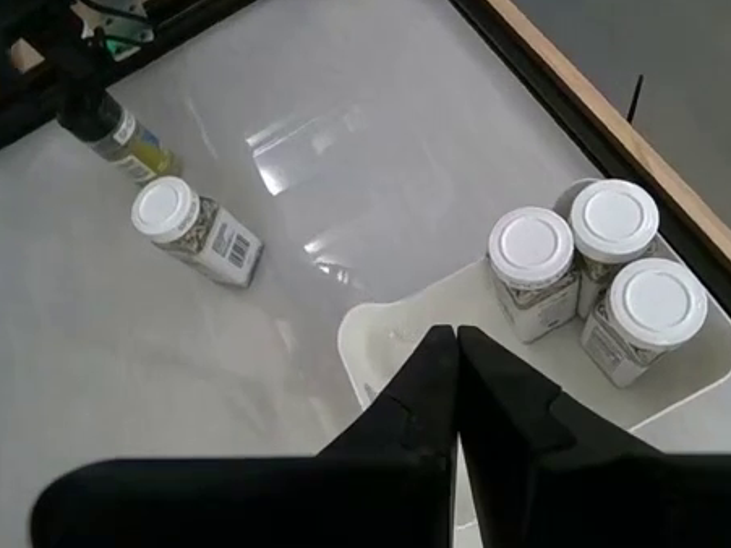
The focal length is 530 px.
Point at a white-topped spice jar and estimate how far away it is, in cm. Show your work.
Location: (615, 214)
Edge pixels: (577, 250), (650, 244)
Span in the image = √((650 - 577)² + (250 - 244)²) = 73 px
True span ≈ 3.7 cm
Distance from the camera = focal length × true span / span in the image = 530 × 3.7 / 73 = 26.9 cm
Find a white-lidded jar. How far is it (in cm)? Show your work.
Location: (647, 318)
Edge pixels: (612, 284), (673, 350)
Span in the image = √((673 - 612)² + (350 - 284)²) = 90 px
True span ≈ 4.2 cm
Distance from the camera = focal length × true span / span in the image = 530 × 4.2 / 90 = 24.7 cm
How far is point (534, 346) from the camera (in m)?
0.375
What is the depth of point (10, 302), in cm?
50.2
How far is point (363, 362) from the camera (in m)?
0.342
